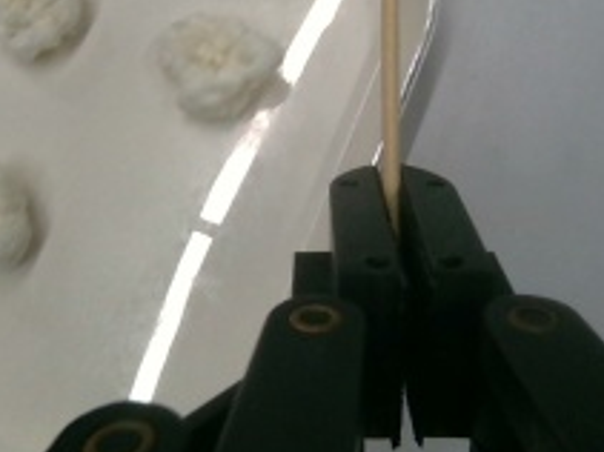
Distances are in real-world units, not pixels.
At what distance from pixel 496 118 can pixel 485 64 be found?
0.043ft

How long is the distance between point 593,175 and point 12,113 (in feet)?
0.44

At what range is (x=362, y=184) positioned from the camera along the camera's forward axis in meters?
0.10

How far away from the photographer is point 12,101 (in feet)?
0.47

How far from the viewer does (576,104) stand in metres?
0.14

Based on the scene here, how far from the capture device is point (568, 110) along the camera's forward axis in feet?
0.45

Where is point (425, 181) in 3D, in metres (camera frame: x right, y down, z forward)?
(0.019, -0.007, 0.093)

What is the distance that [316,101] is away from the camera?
0.458 feet

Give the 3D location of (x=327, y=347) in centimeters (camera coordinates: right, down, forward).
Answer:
(0.3, 1.3, 6.6)

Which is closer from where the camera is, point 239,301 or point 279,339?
point 279,339

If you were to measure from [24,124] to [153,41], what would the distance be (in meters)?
0.04

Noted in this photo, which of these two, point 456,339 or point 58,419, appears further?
point 58,419

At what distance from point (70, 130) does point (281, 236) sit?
55 mm

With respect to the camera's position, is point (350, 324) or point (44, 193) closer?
point (350, 324)

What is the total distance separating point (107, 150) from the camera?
14.2 centimetres

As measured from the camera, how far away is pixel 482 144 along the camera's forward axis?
0.14 m

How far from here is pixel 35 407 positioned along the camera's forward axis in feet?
0.45
